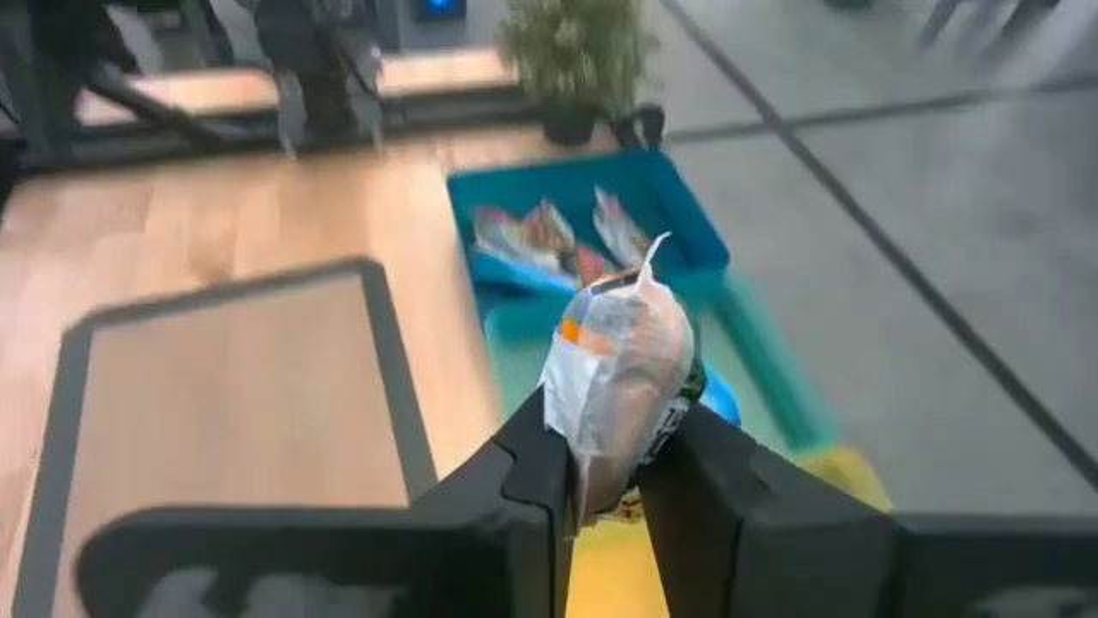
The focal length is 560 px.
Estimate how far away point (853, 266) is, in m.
1.821
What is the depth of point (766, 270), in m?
1.778
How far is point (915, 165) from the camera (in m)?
2.176
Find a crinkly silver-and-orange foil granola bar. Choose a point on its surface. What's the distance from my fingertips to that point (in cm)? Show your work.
Where the fingertips would meet: pixel (601, 397), depth ≈ 10.9 cm
Crinkly silver-and-orange foil granola bar: pixel (618, 387), depth ≈ 7.6 cm
Forward = object depth - fingertip depth = 7.6 - 10.9 = -3.3 cm
Right of the fingertips ≈ -0.1 cm
Down from the fingertips ≈ -0.7 cm
Total distance = sqrt(forward^2 + right^2 + down^2) = sqrt((-3.3)^2 + (-0.1)^2 + (-0.7)^2) = 3.4 cm
